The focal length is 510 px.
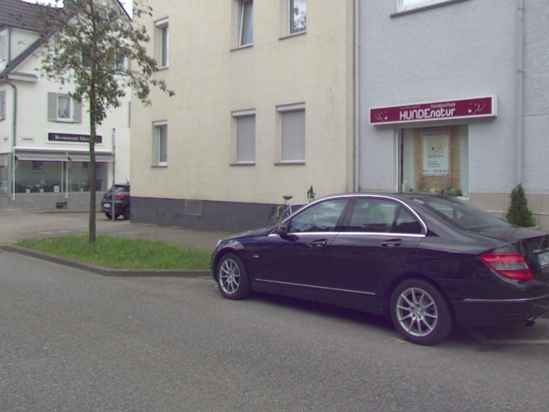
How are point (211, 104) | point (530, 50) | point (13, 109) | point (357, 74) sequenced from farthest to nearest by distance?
point (13, 109), point (211, 104), point (357, 74), point (530, 50)

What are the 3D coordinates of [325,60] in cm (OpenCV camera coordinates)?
(111, -307, 1089)

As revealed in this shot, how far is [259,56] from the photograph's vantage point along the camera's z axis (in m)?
12.3

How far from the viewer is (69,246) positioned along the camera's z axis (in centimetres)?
1045

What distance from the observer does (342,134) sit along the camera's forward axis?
34.9ft

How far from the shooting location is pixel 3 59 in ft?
82.6

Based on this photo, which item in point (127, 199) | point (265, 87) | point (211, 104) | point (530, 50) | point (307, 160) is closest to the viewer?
point (530, 50)

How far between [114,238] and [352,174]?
5.28 metres

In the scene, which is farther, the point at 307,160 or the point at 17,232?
the point at 17,232

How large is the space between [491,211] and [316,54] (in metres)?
6.49

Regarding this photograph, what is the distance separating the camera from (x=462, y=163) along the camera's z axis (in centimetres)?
947

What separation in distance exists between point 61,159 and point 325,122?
64.0 ft

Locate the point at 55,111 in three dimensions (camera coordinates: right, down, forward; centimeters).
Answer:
(-1105, -465, 2627)

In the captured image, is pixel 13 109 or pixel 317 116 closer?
pixel 317 116

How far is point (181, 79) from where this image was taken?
14620mm

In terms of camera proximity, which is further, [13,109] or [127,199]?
[13,109]

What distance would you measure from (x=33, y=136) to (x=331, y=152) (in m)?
19.6

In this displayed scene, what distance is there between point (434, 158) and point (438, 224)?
5.33 metres

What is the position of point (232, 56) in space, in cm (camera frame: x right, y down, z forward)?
(-107, -374, 1299)

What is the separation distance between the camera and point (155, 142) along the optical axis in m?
15.9

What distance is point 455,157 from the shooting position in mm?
9542

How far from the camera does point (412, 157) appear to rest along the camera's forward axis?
10.2 meters

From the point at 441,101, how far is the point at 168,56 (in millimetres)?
8810
